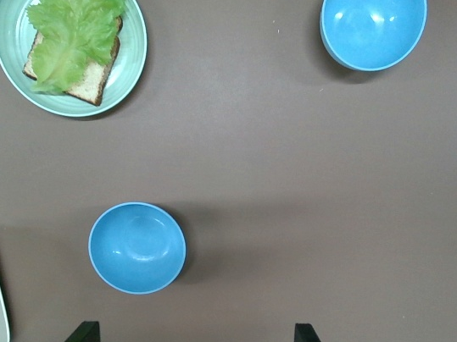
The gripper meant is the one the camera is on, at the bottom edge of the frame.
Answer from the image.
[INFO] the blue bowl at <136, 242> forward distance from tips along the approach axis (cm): 33.2
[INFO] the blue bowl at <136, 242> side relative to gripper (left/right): left
